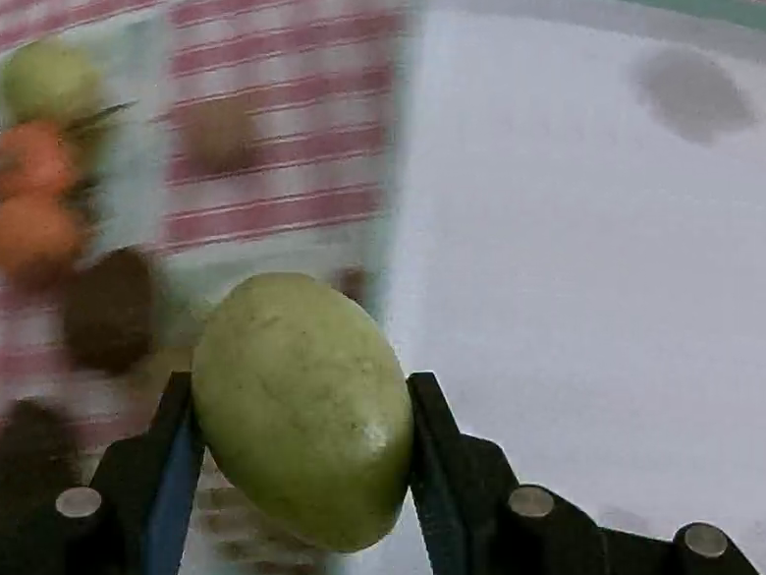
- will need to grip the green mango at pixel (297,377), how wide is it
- 4.7 centimeters wide.
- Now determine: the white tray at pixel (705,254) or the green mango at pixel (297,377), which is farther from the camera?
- the white tray
